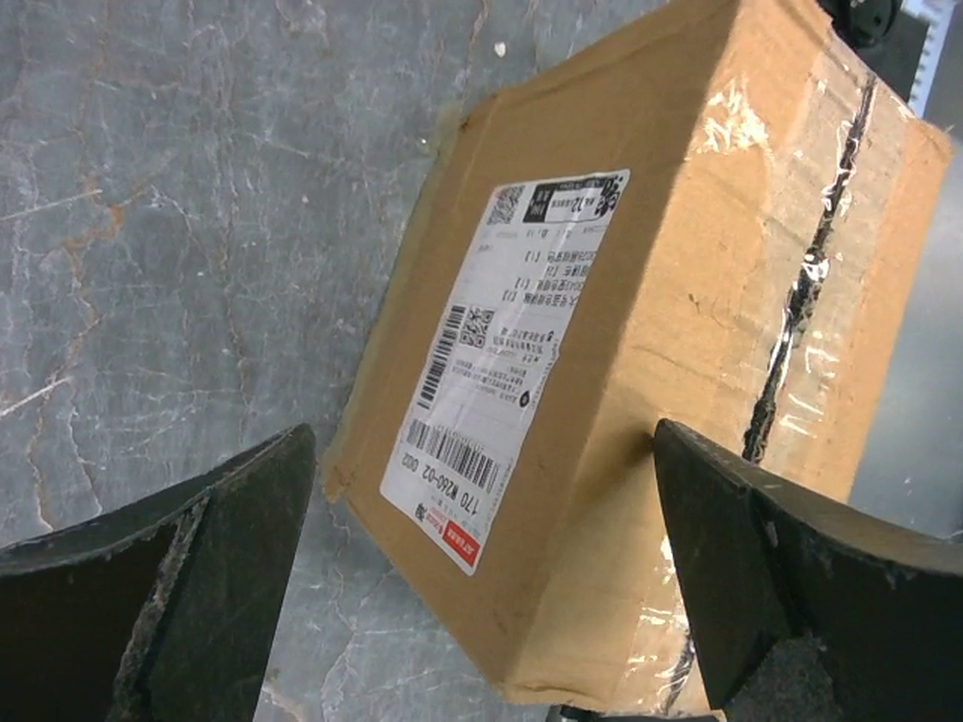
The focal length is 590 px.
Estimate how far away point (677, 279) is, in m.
0.152
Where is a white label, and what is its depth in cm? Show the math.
Position in the image: (527, 266)
Edge pixels: (424, 530), (562, 179)
Span in pixels = √((562 - 424)² + (530 - 179)²) = 377 px
Actual span ≈ 12.4 cm
Depth = focal length · actual span / span in pixels = 590 · 12.4 / 377 = 19.4 cm
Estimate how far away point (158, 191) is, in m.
0.282
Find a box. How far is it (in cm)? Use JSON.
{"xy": [673, 226], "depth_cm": 15.0}
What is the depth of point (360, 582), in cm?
31.0
